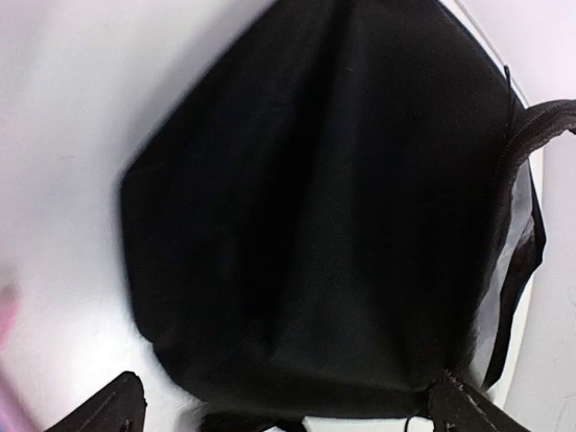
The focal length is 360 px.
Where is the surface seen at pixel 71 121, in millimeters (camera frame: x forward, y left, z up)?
(157, 113, 49)

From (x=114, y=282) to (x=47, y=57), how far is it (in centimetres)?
12.7

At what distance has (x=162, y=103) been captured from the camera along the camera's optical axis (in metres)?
0.186

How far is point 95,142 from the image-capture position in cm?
16.6

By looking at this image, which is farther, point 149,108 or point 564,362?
point 564,362

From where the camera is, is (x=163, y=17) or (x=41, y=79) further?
(x=163, y=17)

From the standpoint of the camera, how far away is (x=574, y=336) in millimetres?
571

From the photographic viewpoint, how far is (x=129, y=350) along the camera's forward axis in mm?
179

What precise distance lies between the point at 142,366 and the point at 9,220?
0.110 meters

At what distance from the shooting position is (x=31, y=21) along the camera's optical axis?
0.136 meters

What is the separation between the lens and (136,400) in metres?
0.087

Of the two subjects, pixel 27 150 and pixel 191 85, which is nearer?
pixel 27 150

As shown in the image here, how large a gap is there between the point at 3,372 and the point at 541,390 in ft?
2.981

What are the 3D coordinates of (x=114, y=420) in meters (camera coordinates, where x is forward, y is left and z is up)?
(0.073, 0.044, -0.052)

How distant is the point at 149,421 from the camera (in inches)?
7.25

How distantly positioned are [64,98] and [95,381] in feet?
0.508

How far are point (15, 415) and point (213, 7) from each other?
27.3 centimetres

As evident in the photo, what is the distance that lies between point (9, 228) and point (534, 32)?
0.716m

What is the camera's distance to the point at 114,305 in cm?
17.4

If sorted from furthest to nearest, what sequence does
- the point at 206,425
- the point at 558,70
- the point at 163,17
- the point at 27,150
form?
1. the point at 558,70
2. the point at 206,425
3. the point at 163,17
4. the point at 27,150

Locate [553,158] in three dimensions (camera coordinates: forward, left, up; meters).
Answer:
(0.692, -0.646, 0.140)

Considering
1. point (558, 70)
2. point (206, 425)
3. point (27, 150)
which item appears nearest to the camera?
point (27, 150)

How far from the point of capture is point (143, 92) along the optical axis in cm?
17.9
